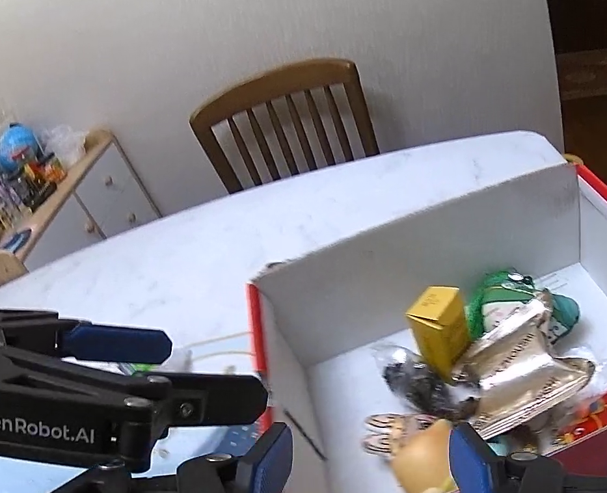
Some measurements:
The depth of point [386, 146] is 1400 millimetres.
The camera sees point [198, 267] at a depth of 630 millimetres.
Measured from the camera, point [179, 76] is 1298 millimetres away.
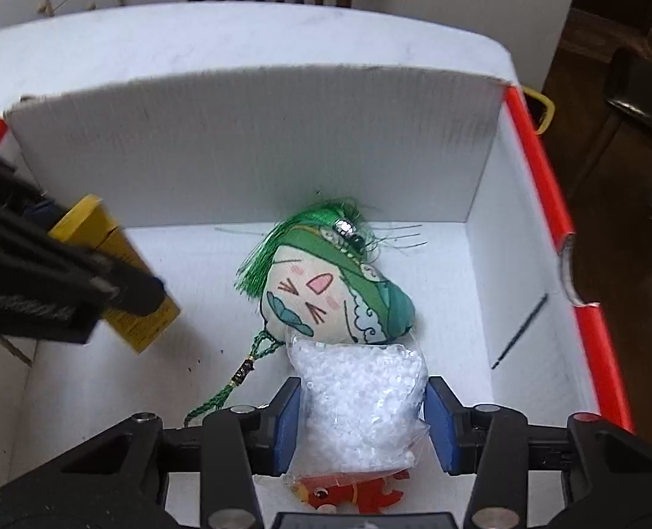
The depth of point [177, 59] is 406 millimetres.
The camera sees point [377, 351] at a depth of 146 millimetres.
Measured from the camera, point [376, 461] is 128 millimetres away.
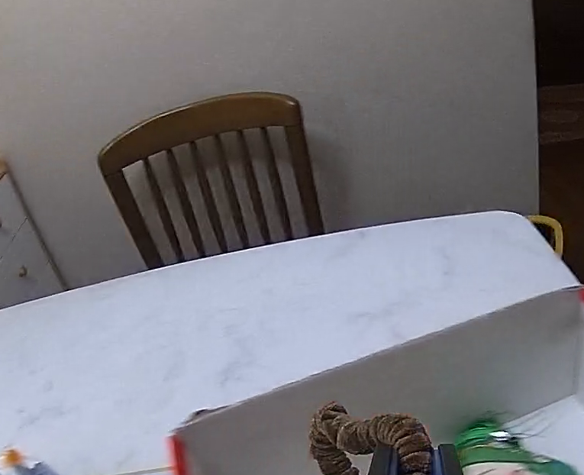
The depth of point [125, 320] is 631 millimetres.
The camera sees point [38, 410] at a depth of 541 millimetres.
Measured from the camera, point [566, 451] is 344 millimetres away.
